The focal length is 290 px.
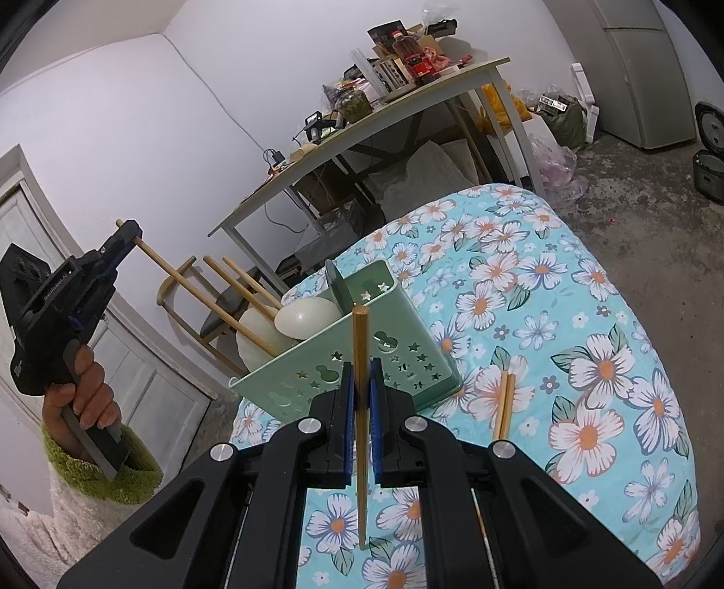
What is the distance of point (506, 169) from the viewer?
1268 mm

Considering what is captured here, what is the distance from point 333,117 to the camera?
3.877 ft

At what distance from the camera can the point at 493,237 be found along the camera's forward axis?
1.254ft

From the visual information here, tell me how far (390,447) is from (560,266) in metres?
0.316

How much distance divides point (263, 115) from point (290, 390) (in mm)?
2350

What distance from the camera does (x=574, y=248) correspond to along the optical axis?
0.288m

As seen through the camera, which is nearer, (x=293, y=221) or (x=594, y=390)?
(x=594, y=390)

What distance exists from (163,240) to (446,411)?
1.639 m

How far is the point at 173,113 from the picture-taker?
142.8 centimetres

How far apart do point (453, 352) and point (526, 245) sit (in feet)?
0.582

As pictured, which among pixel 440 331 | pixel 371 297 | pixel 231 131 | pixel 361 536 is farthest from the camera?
pixel 231 131

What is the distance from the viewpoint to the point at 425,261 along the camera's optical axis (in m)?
0.447

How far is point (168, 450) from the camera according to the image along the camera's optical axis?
3.921ft

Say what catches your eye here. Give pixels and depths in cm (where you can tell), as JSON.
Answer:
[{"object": "floral cloth", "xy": [594, 342], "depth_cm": 19.6}, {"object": "white ladle bowl", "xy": [307, 319], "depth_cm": 23.3}, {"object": "wooden-handled utensil", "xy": [201, 296]}, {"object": "green caddy", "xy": [410, 325], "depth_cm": 22.1}, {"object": "single chopstick", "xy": [361, 412], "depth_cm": 10.6}]

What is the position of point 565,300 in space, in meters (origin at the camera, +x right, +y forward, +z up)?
(0.215, 0.244, -0.005)

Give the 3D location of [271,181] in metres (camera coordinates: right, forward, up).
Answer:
(-0.285, 0.818, 0.357)

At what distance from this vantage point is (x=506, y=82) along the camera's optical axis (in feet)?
4.166

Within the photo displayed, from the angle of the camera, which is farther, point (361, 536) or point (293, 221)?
point (293, 221)
